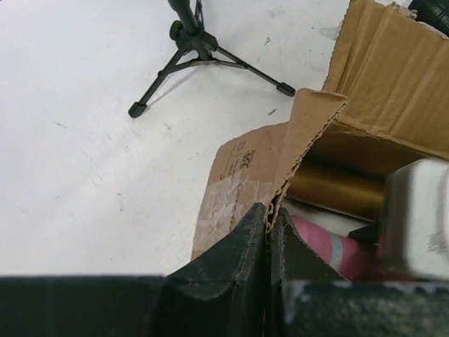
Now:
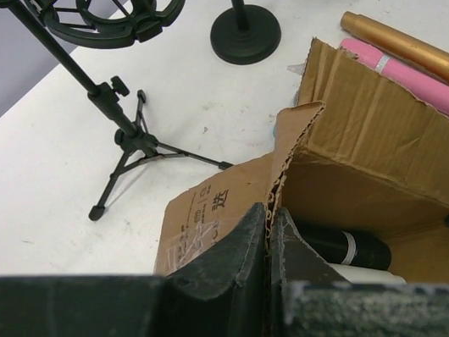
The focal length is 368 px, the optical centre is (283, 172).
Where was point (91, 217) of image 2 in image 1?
[131, 113]
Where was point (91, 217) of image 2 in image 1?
[130, 113]
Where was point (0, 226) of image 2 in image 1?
[32, 101]
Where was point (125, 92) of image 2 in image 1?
out of view
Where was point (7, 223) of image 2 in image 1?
[40, 99]
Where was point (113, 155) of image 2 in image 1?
[162, 48]
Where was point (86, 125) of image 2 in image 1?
[134, 6]
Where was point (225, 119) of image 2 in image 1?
[292, 33]
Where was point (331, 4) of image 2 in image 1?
out of view
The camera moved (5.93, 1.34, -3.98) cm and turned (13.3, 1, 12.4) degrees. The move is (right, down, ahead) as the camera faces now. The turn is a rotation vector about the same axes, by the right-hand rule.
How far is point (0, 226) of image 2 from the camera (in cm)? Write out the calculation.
Same point in image 1: (32, 101)
Lens distortion: too large to triangulate
Depth ≈ 48.2 cm
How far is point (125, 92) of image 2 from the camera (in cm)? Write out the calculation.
Same point in image 1: out of view, so can't triangulate
Depth ≈ 37.5 cm
